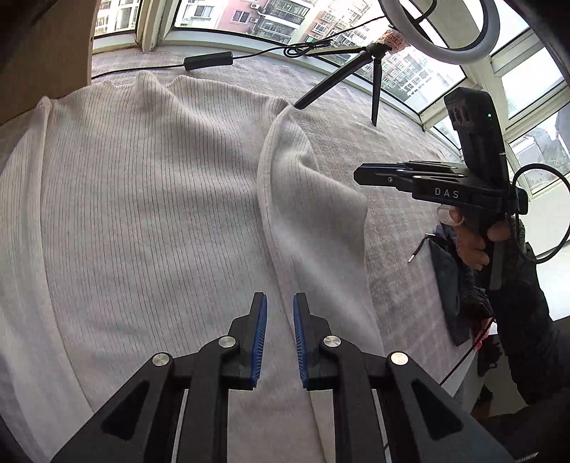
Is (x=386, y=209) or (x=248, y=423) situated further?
(x=386, y=209)

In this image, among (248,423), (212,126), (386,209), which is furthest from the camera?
(386,209)

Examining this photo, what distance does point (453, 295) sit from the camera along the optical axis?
0.29 meters

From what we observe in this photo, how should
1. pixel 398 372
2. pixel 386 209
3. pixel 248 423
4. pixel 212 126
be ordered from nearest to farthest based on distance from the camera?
pixel 398 372, pixel 248 423, pixel 212 126, pixel 386 209

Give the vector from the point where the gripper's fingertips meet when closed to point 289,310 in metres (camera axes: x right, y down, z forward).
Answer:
(0.006, 0.019, 0.031)

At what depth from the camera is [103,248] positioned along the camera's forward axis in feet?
0.38

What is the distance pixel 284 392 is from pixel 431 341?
0.24 metres

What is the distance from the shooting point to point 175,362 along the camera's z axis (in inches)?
2.60

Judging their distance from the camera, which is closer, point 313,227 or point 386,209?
point 313,227

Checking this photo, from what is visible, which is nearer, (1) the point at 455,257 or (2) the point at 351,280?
(2) the point at 351,280

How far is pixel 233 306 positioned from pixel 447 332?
1.181ft

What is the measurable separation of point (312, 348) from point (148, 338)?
108mm

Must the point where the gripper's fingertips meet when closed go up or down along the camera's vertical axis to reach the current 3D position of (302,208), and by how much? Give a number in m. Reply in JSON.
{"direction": "up", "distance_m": 0.061}

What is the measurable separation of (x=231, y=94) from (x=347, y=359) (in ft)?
0.86

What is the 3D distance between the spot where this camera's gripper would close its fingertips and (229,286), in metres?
0.04

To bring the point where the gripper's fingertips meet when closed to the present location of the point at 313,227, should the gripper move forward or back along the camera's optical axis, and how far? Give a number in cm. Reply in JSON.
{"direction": "forward", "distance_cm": 5.4}

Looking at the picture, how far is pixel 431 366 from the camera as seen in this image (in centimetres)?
23.0

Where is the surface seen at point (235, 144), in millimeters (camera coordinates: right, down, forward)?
(-44, -88, 188)

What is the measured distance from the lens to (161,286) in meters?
0.13

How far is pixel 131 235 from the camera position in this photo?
128 mm

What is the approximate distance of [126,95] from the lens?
152 mm

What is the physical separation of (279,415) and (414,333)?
0.20 metres

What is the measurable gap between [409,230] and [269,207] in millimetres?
232

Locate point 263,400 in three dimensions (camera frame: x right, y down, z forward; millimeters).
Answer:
(-14, 118, 130)

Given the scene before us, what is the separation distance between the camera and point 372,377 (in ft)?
0.20

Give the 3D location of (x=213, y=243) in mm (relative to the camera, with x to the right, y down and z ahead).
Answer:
(-51, 3, 155)

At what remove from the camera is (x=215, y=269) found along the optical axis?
150 millimetres
